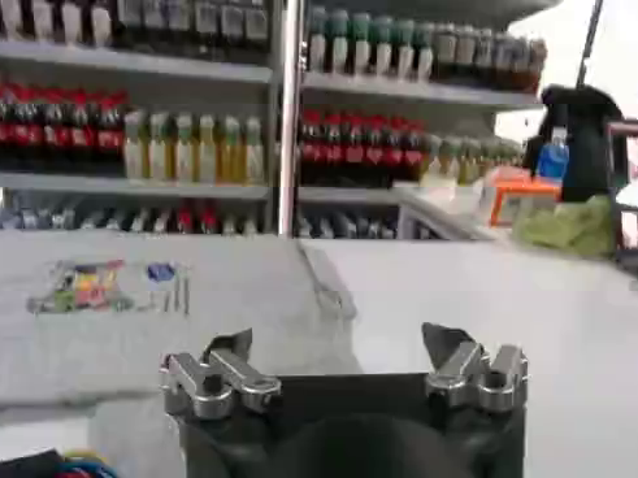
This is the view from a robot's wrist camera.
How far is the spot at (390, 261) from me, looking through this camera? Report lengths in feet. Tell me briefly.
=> Approximately 2.1 ft.
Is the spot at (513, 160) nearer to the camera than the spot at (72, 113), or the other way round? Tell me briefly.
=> The closer one is the spot at (72, 113).
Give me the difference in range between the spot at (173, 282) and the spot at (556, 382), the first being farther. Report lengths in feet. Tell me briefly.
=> It's 0.4 ft farther away.
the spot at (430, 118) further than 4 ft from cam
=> yes
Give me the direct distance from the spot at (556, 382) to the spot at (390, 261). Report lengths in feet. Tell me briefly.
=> They're about 1.0 ft apart.
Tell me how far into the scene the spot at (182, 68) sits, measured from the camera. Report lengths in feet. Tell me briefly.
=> Somewhere near 4.1 ft.
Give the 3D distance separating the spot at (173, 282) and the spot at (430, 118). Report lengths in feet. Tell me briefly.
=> Looks like 5.0 ft.
